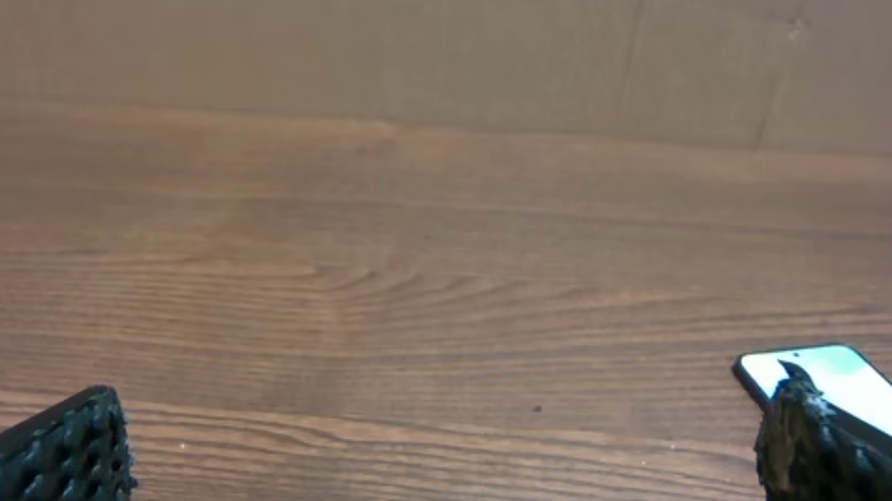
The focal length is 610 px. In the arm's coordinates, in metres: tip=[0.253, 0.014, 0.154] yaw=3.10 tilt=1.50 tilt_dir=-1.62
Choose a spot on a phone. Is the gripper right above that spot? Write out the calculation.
Phone: at (847, 379)
Where the gripper would land: below the picture
Offset right in the picture ≈ 0.239 m
Offset up in the picture ≈ 0.170 m
Picture right, in the arm's axes = (cos(yaw), sin(yaw)) = (cos(3.10), sin(3.10)) = (-0.999, 0.042)
Picture up, in the arm's axes = (-sin(yaw), cos(yaw)) = (-0.042, -0.999)
Move = offset right · picture right + offset up · picture up = 0.239 · (-0.999, 0.042) + 0.170 · (-0.042, -0.999) = (-0.246, -0.160) m
Target = tip + move = (0.253, 0.014) + (-0.246, -0.160) = (0.007, -0.146) m
Length of the move = √((-0.246)² + (-0.160)²) = 0.293 m
Lined up (within 0.02 m)? 0.293 ≥ 0.02, so no
